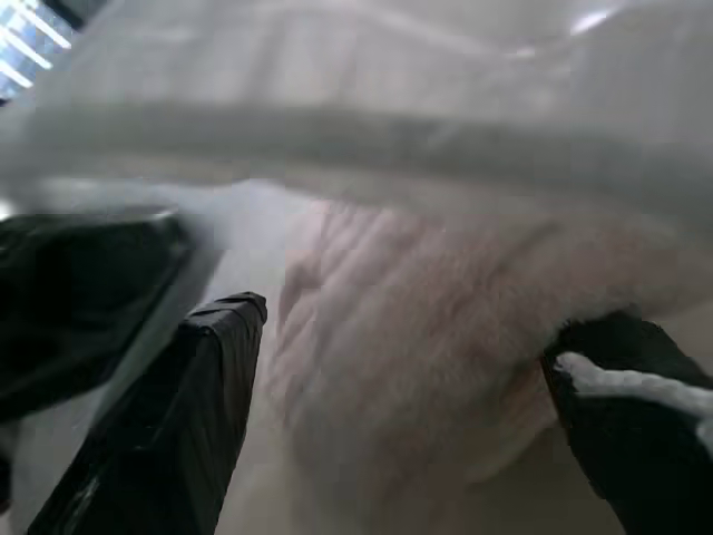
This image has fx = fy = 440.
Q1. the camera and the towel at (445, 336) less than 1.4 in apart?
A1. Nope.

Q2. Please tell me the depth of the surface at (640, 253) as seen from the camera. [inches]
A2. 2.8 in.

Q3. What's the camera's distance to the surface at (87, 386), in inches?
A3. 2.5 in.

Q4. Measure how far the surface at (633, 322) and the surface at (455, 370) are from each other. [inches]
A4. 1.1 in.

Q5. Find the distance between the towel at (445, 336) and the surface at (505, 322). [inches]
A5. 0.4 in.

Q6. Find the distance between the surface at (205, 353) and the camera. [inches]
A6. 2.6 in.

